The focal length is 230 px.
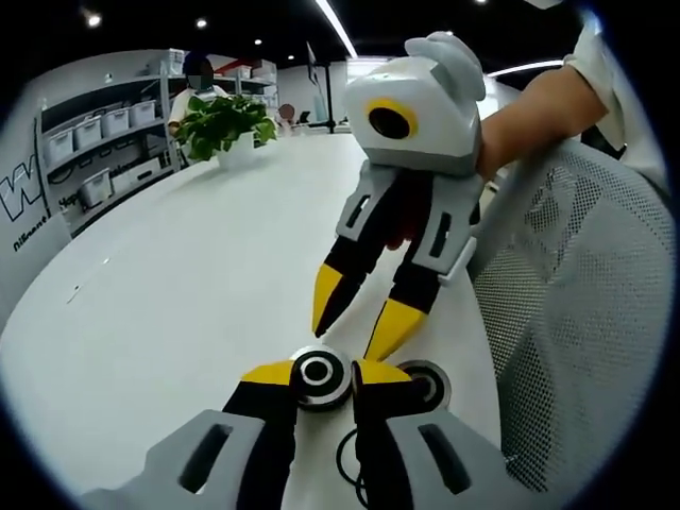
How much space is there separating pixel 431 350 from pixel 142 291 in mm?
313

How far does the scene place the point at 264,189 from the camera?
45.7 cm

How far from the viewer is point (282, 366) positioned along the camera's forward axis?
10.0 cm

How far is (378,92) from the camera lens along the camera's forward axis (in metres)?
0.085

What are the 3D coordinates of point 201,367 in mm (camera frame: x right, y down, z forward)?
(-100, 82, 134)

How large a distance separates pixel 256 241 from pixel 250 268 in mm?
56

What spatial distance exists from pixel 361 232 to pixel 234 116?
2.280 feet

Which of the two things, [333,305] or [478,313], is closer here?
[333,305]

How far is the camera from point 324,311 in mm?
145

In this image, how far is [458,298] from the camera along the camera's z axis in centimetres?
18.5

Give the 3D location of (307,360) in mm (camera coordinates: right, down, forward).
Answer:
(-16, 60, 122)

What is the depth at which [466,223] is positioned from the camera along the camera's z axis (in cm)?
10.5

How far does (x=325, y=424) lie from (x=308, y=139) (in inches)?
59.17

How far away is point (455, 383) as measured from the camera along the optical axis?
0.394 ft

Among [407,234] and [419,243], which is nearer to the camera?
[419,243]

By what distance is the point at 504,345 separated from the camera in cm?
14.2

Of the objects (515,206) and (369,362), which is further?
(515,206)
